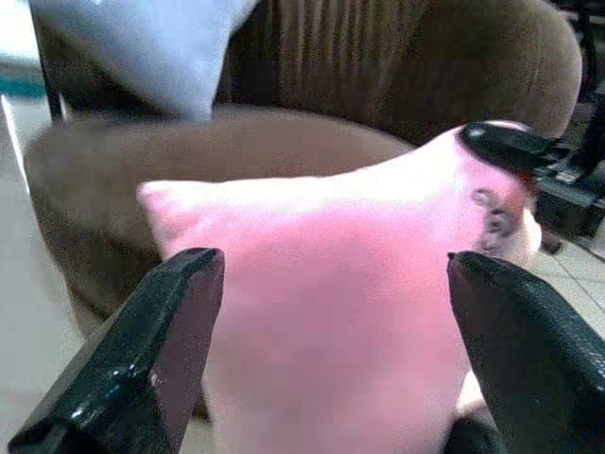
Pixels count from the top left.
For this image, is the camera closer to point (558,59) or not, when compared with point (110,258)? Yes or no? No
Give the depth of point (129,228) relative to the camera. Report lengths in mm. About 384 mm
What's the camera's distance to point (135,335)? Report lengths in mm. About 63 mm
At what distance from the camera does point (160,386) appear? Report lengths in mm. About 63 mm
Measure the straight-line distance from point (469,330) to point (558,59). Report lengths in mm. About 590 mm
